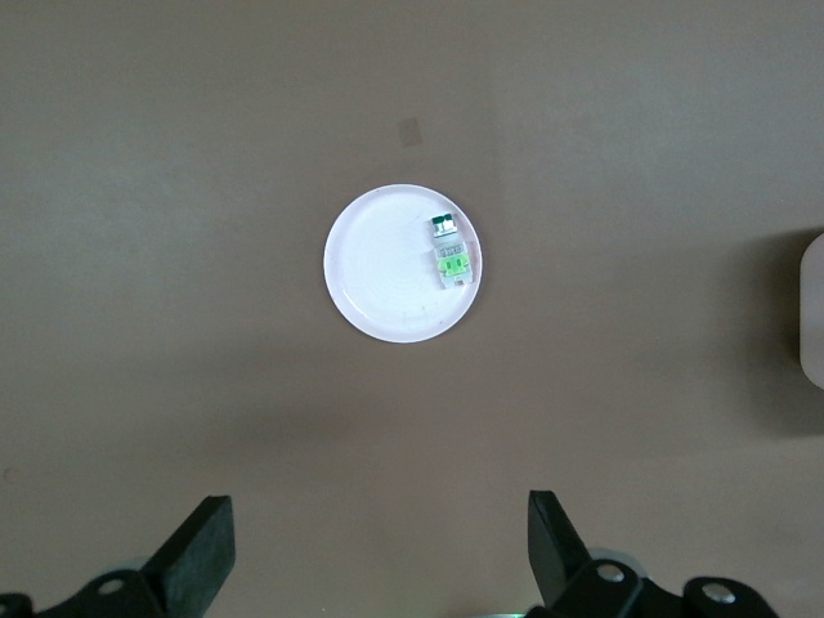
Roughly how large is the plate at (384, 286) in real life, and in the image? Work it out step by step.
True size: about 18.5 cm
Opposite edges: (323, 263), (482, 263)
Size in the image = 482 - 323 = 159 px
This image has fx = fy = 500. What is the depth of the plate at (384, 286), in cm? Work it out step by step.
Distance = focal length * true size / size in the image = 500 * 18.5 / 159 = 58.2 cm
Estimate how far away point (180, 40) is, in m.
0.559
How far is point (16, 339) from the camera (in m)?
0.624
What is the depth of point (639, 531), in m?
0.646
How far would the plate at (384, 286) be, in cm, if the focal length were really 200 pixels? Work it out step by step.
Distance = focal length * true size / size in the image = 200 * 18.5 / 159 = 23.3 cm
